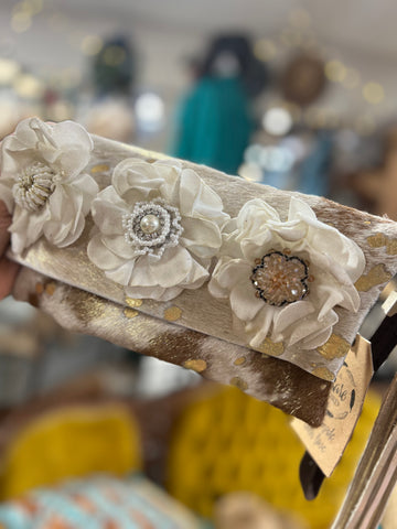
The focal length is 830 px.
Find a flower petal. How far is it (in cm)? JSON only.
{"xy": [136, 181], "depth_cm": 47.8}
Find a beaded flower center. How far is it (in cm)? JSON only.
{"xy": [152, 227], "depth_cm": 47.5}
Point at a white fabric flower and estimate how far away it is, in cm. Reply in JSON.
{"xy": [287, 274], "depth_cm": 45.9}
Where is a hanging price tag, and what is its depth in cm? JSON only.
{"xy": [340, 409], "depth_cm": 49.3}
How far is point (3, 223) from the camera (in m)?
0.515
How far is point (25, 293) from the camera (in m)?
0.531
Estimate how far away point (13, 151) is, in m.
0.491
